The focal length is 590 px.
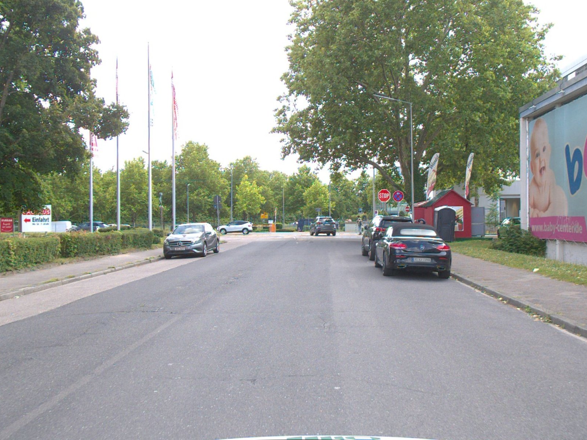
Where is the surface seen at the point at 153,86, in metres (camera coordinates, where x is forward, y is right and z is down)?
(37.40, -8.84, -8.02)

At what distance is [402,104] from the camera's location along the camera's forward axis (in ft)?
126

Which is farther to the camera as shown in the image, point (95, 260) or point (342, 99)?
point (342, 99)

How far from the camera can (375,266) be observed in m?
19.3

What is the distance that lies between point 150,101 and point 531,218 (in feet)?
77.1

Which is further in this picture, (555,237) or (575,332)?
(555,237)

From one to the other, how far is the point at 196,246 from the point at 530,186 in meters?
18.0

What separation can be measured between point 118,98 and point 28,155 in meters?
8.02

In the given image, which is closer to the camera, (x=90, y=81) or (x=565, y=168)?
(x=565, y=168)

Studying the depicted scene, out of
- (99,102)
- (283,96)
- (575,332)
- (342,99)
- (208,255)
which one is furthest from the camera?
(283,96)

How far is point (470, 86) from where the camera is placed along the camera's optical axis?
37.8m

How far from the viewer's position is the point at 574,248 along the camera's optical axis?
26.9m

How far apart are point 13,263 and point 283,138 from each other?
33.1 meters

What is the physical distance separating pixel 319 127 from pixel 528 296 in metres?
33.2

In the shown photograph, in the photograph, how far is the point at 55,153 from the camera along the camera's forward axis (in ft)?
106

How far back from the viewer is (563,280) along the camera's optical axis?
45.7 ft

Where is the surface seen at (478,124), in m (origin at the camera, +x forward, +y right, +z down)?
(36.63, 11.52, -5.67)

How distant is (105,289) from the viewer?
1394 cm

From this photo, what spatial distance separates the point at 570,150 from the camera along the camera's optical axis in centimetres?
2639

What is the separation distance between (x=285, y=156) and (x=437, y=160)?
40.3ft

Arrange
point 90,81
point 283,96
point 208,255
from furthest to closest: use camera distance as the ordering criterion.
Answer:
1. point 283,96
2. point 90,81
3. point 208,255

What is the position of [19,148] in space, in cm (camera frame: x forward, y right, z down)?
(3184, -1464, -364)

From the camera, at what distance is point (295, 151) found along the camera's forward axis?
46.7 metres
